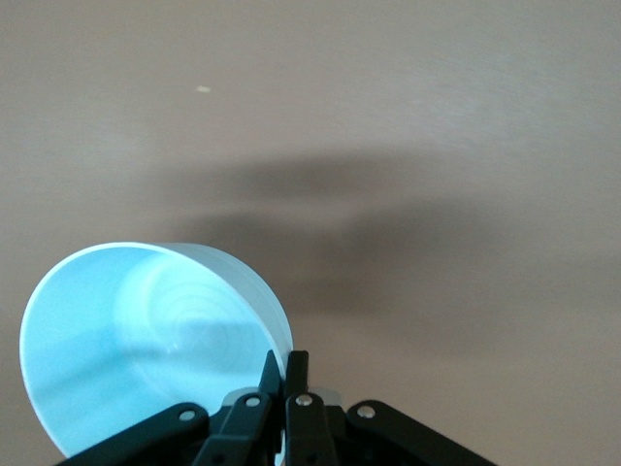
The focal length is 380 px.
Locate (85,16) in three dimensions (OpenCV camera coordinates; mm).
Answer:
(-170, -163, 279)

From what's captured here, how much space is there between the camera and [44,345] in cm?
16.2

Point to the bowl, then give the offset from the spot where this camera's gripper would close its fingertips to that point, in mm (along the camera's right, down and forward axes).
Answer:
[147,350], offset (-76, 2, 33)

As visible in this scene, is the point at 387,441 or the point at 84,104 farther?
the point at 84,104

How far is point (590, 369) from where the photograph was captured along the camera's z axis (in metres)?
0.265

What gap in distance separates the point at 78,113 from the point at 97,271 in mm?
198

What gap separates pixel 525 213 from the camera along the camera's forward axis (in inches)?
9.87

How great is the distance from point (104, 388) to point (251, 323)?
0.080m

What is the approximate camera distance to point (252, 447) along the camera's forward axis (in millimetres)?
92

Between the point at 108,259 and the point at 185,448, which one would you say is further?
the point at 108,259

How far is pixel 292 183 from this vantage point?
0.277 metres

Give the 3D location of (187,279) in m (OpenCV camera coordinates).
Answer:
(-0.062, 0.022, 0.185)

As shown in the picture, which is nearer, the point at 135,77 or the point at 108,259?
the point at 108,259

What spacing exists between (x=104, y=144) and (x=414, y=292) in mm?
270

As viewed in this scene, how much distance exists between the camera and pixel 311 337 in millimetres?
299

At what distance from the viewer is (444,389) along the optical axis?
289 millimetres

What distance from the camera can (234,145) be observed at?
0.279m

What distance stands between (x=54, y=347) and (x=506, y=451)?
0.318m
